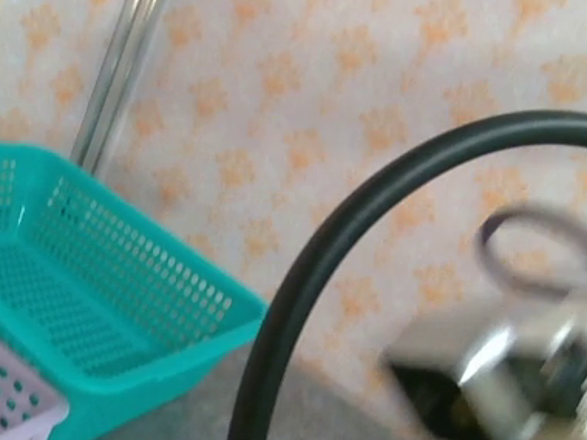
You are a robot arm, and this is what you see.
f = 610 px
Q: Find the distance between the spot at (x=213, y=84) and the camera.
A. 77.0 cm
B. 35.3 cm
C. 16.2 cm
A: A
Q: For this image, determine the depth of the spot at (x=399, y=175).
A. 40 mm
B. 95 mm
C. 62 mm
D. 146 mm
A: C
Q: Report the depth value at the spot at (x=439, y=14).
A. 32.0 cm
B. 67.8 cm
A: B
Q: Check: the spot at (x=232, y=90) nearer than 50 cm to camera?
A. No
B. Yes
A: A
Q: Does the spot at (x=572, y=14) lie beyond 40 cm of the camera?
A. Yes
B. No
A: A
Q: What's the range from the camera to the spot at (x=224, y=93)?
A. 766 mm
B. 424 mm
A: A
